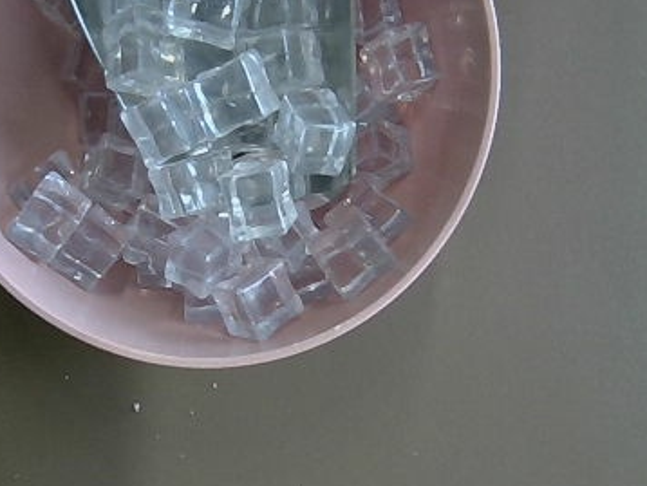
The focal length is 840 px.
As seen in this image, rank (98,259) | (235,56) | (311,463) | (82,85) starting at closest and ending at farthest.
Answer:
(235,56)
(98,259)
(82,85)
(311,463)

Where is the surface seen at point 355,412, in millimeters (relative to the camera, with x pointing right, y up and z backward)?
(14, -77, -380)

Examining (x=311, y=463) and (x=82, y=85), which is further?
(x=311, y=463)

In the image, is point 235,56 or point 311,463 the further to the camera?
point 311,463

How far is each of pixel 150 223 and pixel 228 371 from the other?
0.092 meters

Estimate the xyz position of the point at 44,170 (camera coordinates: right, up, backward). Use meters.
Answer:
(-0.110, 0.029, -0.325)

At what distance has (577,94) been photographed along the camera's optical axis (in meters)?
0.392

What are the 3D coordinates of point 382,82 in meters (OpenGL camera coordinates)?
(0.022, 0.062, -0.334)

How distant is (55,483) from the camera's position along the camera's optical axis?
368mm

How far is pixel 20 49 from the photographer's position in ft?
1.089

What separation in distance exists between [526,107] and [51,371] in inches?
9.66

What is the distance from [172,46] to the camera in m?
0.292

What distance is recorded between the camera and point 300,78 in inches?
11.67

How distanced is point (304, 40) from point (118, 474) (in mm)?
209

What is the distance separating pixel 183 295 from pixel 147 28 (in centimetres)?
10.5

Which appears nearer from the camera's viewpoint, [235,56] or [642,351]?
[235,56]

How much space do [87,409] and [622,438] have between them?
0.799 feet

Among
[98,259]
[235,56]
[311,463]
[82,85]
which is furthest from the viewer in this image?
[311,463]

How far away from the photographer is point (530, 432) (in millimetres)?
385

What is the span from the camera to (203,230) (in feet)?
0.981

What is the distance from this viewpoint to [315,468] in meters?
0.377

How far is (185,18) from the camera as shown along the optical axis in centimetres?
29.1

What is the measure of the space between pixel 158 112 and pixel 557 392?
221mm
